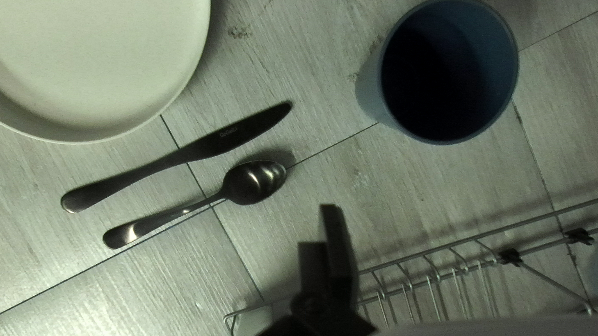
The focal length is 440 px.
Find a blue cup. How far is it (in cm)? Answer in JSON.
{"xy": [436, 80], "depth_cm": 38.7}
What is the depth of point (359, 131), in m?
0.43
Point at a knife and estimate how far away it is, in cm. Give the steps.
Pixel: (223, 140)
Edges: (63, 207), (287, 113)
Size in pixels = sqrt((287 - 63)^2 + (207 - 113)^2) = 243 px
Physical size ≈ 23.7 cm
Depth = focal length * physical size / size in pixels = 440 * 23.7 / 243 = 42.9 cm
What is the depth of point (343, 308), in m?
0.11
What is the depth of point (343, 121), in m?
0.42
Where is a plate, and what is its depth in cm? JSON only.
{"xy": [72, 68], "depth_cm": 40.7}
